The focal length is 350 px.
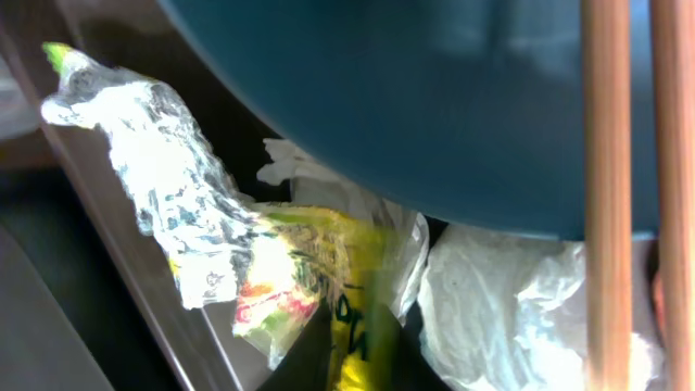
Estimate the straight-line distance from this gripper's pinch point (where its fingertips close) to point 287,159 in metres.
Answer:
0.053

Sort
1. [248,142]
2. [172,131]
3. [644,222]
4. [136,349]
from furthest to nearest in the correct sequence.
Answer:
[136,349] > [248,142] > [172,131] > [644,222]

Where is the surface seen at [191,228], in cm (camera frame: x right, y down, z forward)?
(-5.1, 1.0, 11.2)

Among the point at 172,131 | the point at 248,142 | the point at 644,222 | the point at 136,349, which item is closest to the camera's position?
the point at 644,222

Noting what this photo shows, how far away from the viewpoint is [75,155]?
125 mm

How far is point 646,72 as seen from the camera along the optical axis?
9.6 cm

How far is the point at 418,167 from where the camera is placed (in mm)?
85

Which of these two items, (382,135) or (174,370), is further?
(174,370)

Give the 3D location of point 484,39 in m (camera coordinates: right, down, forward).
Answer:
(0.041, -0.047, 0.106)

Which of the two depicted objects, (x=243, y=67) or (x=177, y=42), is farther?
(x=177, y=42)

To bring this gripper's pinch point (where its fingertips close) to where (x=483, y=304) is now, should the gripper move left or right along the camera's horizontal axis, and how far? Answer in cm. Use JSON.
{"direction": "right", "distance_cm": 4.1}

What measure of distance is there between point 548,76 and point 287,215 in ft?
0.294

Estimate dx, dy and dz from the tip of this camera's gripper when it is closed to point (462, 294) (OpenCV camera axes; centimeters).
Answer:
(3.5, -0.4, 1.3)

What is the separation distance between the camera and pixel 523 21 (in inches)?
4.05

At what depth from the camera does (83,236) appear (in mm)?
133

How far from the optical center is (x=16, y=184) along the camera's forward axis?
12.8 centimetres

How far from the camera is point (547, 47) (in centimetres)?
10.4

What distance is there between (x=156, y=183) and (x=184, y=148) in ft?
0.048

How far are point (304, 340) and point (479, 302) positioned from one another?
5.9cm

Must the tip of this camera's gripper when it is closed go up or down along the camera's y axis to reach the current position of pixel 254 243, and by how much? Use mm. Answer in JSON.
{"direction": "up", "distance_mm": 19}

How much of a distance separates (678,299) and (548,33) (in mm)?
77

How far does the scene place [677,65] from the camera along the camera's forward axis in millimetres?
62

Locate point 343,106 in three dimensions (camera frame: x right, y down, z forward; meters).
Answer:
(-0.002, -0.022, 0.088)

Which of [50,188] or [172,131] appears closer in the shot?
[172,131]

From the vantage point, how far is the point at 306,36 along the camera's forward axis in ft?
0.305

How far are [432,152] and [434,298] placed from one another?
4.8 cm

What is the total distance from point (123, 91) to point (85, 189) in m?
0.051
